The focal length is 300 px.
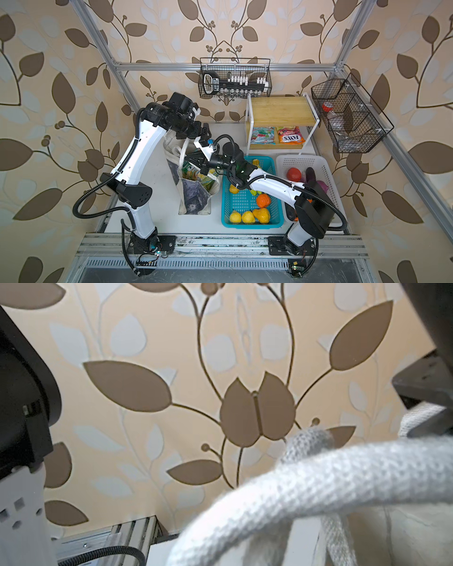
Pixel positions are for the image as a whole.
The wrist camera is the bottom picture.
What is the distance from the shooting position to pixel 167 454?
24.48 inches

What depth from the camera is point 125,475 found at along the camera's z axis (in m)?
0.64

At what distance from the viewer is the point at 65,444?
0.60 m

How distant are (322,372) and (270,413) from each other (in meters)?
0.13

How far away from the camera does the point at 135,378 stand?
1.839 feet

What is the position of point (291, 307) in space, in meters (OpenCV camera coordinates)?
(0.119, -0.194, 0.524)

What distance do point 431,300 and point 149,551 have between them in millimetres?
613

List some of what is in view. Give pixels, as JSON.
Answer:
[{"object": "white strap handle", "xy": [331, 469]}]

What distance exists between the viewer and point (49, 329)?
525 mm

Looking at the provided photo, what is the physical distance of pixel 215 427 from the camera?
1.980 ft

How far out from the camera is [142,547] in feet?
2.01

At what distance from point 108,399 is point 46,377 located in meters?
0.36

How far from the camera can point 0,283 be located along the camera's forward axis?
1.630 feet

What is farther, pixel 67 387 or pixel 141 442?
pixel 141 442

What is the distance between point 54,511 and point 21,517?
19.35 inches

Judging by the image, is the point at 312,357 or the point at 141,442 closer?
the point at 312,357

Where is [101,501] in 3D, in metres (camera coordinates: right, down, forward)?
(-0.252, 0.151, 0.657)

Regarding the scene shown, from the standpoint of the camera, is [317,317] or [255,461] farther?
[255,461]
